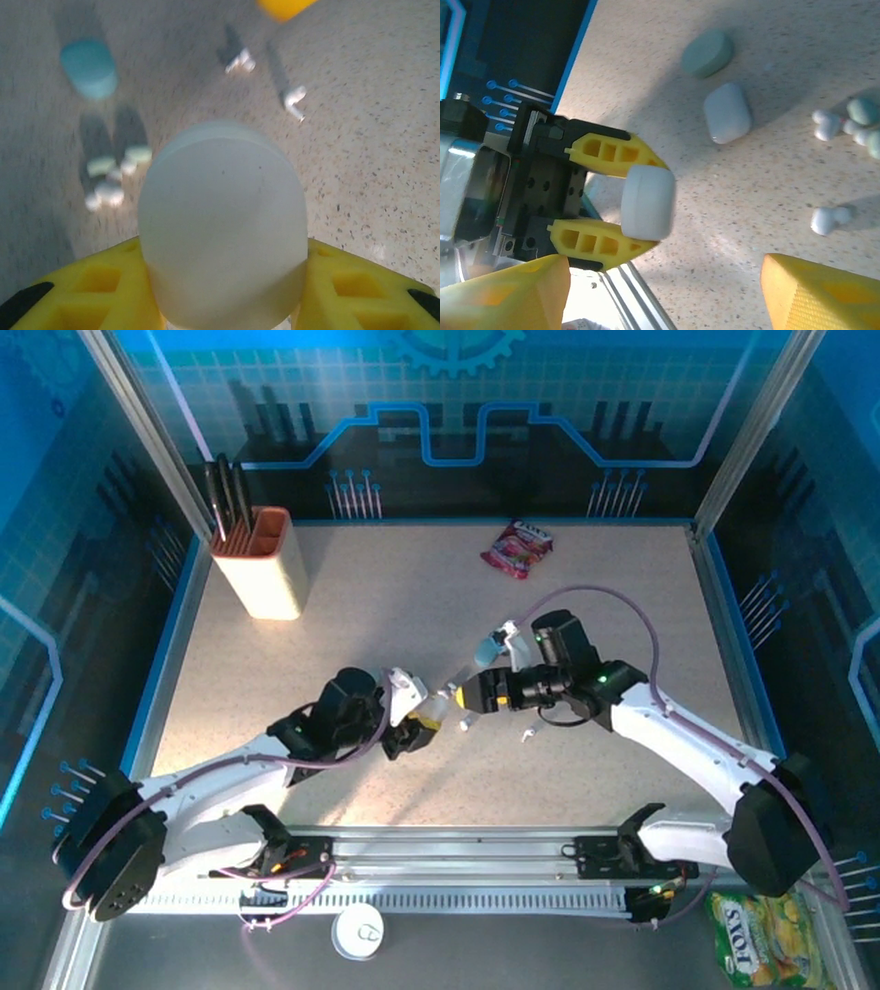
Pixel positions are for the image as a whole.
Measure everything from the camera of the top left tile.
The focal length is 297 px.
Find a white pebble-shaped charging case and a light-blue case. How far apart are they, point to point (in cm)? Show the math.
White pebble-shaped charging case: pixel (221, 223), depth ≈ 6.4 cm
Light-blue case: pixel (89, 68), depth ≈ 24.9 cm
Difference in the image plane ≈ 14.1 cm
Depth difference = 24.9 − 6.4 = 18.5 cm
Distance = √(difference in the image plane² + depth difference²) = √(14.1² + 18.5²) = 23.3 cm
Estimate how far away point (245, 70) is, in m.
0.298
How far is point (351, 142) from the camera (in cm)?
26.2
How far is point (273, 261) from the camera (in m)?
0.067
